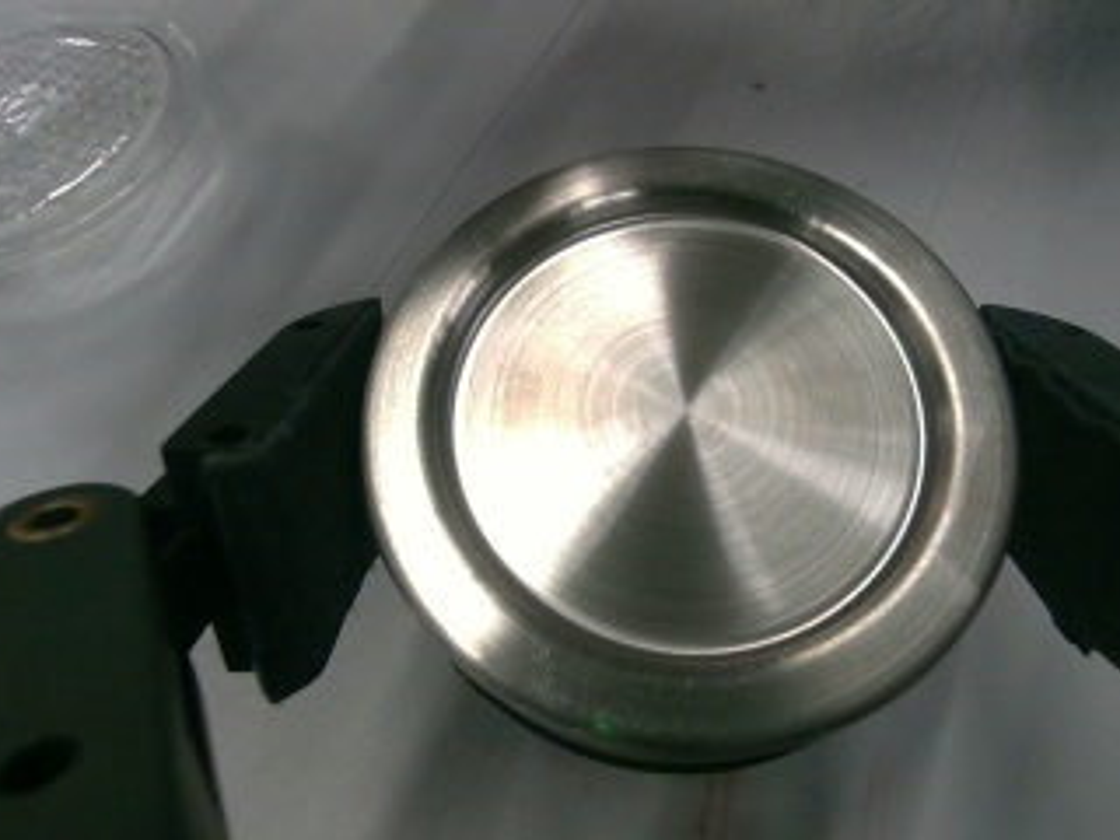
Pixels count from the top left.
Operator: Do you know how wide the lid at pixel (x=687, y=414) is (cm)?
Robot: 6.9
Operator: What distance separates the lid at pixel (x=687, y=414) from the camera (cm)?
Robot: 8.4
